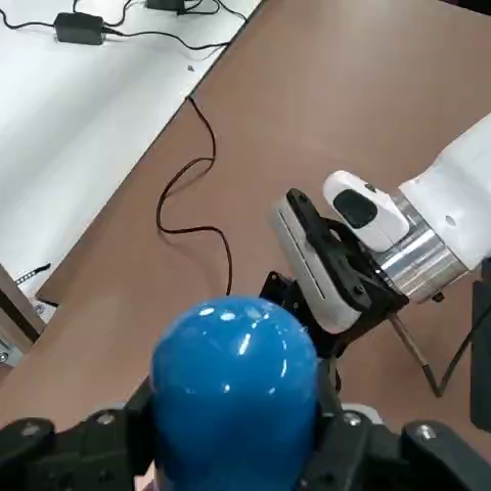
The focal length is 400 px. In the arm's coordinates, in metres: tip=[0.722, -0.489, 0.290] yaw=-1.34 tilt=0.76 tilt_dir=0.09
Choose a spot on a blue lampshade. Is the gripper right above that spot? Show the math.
Blue lampshade: at (233, 383)
Where the gripper would land: (242, 379)
Offset right in the image ≈ -0.006 m
Offset up in the image ≈ -0.016 m
Image right, in the arm's axes = (cos(yaw), sin(yaw)) = (cos(-1.34), sin(-1.34)) = (0.229, -0.973)
Image up, in the arm's axes = (-sin(yaw), cos(yaw)) = (0.973, 0.229)
Move = offset right × image right + offset up × image up = -0.006 × (0.229, -0.973) + (-0.016) × (0.973, 0.229) = (-0.017, 0.002) m
Goal = tip + move = (0.722, -0.489) + (-0.017, 0.002) = (0.705, -0.487) m
Distance to move = √((-0.017)² + 0.002²) = 0.017 m
Lined up (within 0.02 m)? 0.017 < 0.02, so yes
